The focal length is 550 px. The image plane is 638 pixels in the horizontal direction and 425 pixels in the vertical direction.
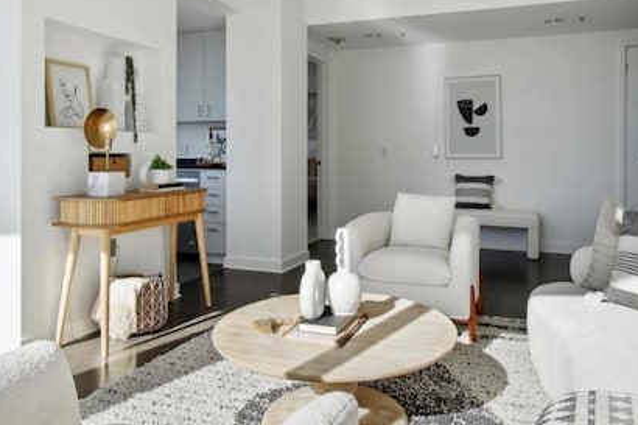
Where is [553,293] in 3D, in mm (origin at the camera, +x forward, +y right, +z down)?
(2690, 1138, 389)

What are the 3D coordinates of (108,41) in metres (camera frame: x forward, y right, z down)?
(3.65, -1.41, -1.15)

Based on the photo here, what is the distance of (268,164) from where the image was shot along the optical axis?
5072 mm

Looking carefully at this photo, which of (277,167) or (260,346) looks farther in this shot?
(277,167)

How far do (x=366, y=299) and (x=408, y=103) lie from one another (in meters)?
4.46

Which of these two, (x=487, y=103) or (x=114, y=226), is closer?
(x=114, y=226)

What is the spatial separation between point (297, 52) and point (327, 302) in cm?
356

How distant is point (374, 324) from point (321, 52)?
499 centimetres

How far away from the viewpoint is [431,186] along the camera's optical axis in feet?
21.8

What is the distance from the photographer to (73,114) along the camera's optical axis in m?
3.42

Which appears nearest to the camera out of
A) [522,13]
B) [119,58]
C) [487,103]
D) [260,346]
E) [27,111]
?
[260,346]

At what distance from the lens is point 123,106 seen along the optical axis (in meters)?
3.72

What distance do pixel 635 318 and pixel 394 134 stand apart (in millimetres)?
4739

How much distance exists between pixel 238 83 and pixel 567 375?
3.95m

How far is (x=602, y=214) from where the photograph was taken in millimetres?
2769

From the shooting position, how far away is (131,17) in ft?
11.8

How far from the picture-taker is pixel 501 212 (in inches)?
233

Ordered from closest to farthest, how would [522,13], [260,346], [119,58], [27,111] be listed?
1. [260,346]
2. [27,111]
3. [119,58]
4. [522,13]

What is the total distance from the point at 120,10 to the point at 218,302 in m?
2.10

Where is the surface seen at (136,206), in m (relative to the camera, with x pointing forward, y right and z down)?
(3.20, -1.04, -0.04)

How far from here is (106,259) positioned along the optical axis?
3012 millimetres

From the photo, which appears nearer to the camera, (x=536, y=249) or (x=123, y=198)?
(x=123, y=198)

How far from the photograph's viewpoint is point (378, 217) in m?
3.89
